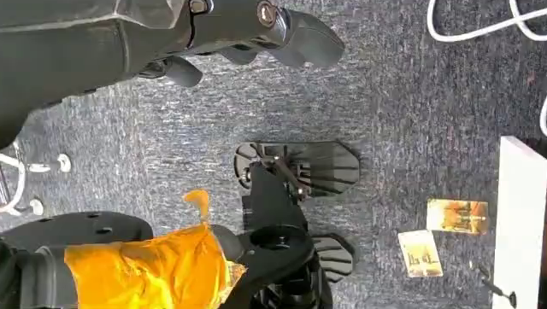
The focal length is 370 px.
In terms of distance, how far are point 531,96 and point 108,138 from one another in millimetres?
831

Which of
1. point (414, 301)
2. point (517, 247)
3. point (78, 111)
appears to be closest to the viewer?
point (517, 247)

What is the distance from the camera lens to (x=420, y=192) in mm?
639

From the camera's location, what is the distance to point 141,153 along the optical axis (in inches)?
33.15

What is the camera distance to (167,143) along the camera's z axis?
2.655ft

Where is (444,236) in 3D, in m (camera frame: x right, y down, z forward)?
(0.290, 0.141, 0.645)

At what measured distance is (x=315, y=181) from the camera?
0.687m

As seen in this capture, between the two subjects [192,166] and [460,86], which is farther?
[192,166]

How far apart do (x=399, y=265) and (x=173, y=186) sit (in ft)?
1.639

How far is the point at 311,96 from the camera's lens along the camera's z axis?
667mm

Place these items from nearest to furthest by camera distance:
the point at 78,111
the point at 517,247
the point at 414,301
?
1. the point at 517,247
2. the point at 414,301
3. the point at 78,111

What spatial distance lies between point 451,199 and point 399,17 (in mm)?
306

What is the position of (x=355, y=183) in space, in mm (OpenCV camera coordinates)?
(147, 52, 673)

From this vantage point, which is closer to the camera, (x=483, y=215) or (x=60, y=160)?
(x=483, y=215)

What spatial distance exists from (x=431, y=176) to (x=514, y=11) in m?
0.263

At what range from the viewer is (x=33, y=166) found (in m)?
0.912

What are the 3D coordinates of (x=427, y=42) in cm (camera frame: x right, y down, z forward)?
(23.5, -17.2, 58.1)

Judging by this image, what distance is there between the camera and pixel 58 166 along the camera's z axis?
0.955 metres

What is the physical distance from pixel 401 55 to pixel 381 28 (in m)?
0.053

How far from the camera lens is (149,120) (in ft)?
2.658

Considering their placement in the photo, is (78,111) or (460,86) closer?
(460,86)

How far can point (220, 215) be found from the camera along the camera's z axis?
2.634ft

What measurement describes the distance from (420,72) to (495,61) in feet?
0.326
